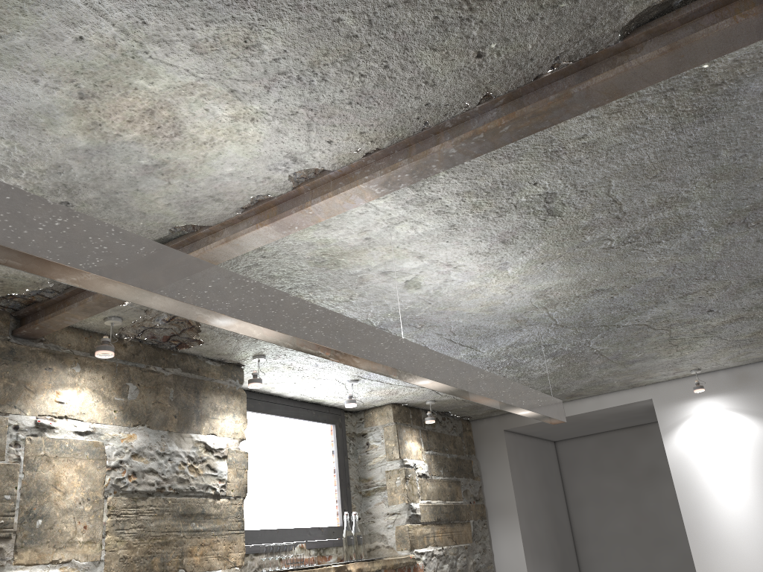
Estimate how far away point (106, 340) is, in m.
2.76
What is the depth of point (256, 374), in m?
3.48
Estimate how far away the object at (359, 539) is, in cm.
424.4
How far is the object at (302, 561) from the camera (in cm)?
382.9
